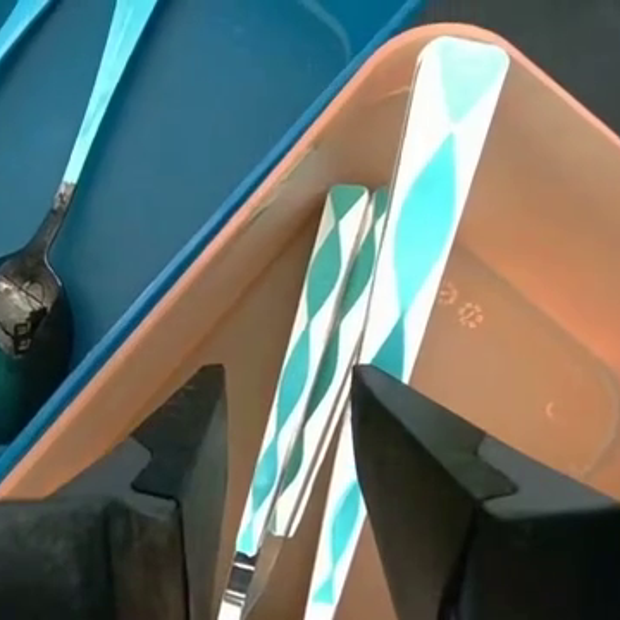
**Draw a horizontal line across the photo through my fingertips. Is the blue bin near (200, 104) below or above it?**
above

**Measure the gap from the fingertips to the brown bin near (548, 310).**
about 9.8 centimetres

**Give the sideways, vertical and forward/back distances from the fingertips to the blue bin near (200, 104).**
left by 2.2 centimetres, then up by 5.5 centimetres, then forward by 8.3 centimetres

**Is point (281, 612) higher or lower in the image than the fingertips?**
lower

